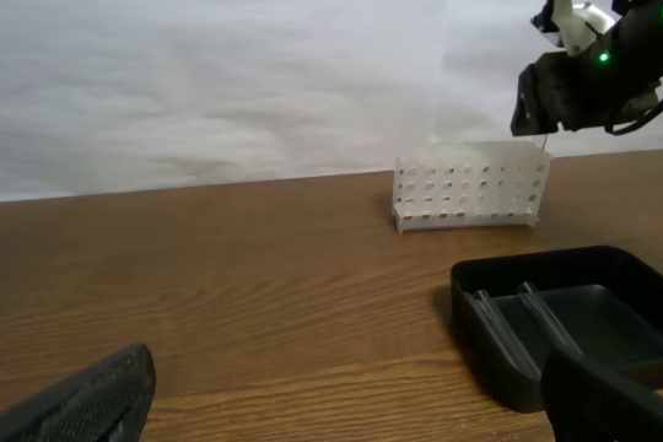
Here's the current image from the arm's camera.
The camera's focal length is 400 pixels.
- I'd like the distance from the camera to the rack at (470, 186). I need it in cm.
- The camera is 48.3 cm from the rack at (470, 186).
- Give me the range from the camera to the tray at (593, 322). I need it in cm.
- Estimated at 35.2 cm.
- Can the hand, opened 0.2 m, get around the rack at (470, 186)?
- Yep
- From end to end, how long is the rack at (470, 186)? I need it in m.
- close to 0.191 m
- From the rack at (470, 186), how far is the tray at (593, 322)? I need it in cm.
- About 19.9 cm, straight-line.
